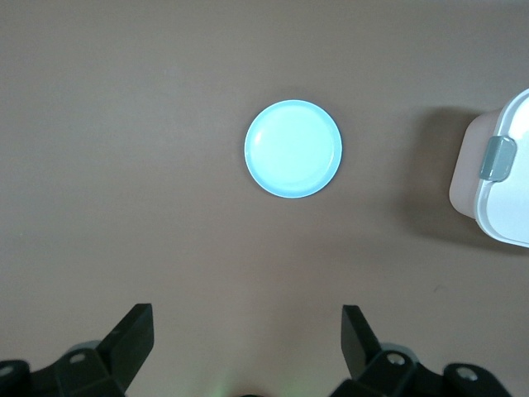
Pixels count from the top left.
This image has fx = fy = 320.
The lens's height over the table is 641 mm.
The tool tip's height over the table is 488 mm.
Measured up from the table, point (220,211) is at 0 mm.
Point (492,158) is 155 mm above the table.
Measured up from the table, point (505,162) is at 157 mm.
